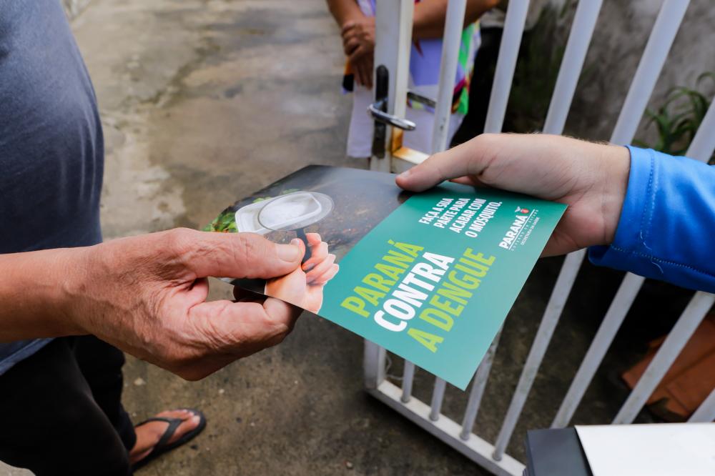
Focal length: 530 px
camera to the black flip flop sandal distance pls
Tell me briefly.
I'd estimate 38.2 inches.

